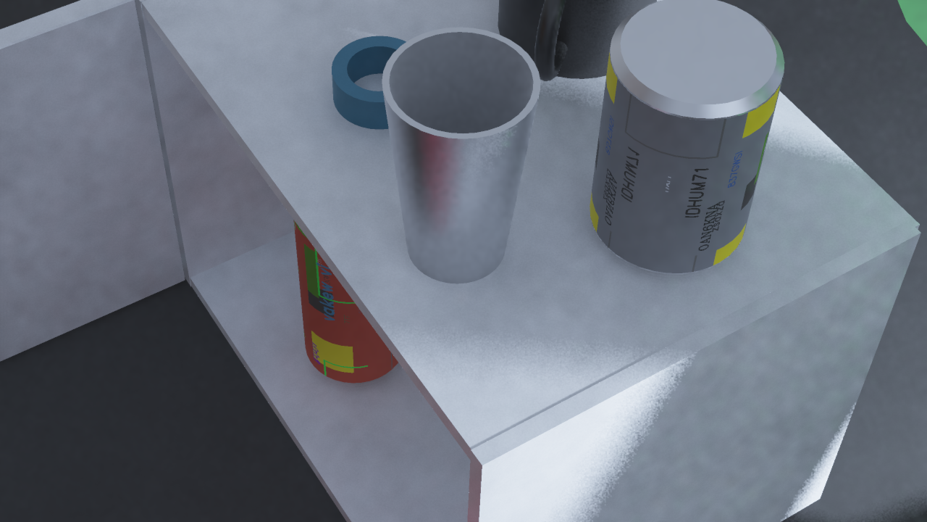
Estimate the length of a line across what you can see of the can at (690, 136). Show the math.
Physical size ~ 7.2 cm
Edges: (600, 125), (765, 146)
Size in pixels = sqrt((765 - 600)**2 + (146 - 125)**2) = 166 px
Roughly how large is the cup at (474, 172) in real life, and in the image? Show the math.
Physical size ~ 11.6 cm
Edges: (452, 27), (490, 272)
Size in pixels = sqrt((490 - 452)**2 + (272 - 27)**2) = 248 px
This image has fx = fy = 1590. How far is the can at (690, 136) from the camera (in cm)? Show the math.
Depth = focal length * physical size / size in pixels = 1590 * 7.2 / 166 = 69.0 cm
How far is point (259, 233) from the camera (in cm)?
103.3
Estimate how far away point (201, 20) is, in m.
0.836
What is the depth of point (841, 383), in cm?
83.2
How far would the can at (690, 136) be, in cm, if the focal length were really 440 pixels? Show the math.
Depth = focal length * physical size / size in pixels = 440 * 7.2 / 166 = 19.1 cm
